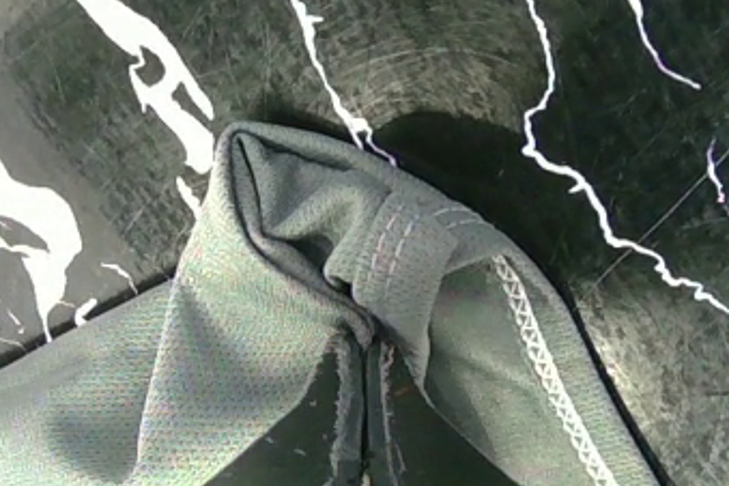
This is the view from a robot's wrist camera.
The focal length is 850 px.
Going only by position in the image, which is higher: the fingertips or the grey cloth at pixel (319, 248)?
the grey cloth at pixel (319, 248)
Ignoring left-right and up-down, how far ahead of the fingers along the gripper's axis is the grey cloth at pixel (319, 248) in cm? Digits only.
2.0
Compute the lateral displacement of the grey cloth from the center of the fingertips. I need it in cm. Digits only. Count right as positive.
-0.8
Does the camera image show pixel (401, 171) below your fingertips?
no
